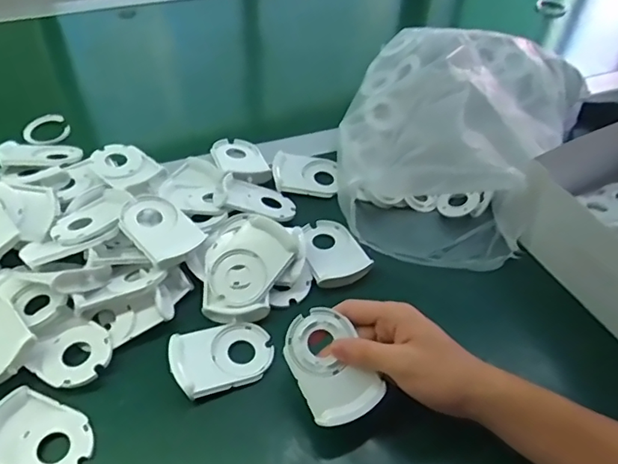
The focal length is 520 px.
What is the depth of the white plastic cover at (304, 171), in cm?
58.6
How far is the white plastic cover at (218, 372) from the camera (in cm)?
43.6
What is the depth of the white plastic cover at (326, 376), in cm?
39.8
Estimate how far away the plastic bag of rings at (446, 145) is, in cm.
56.4
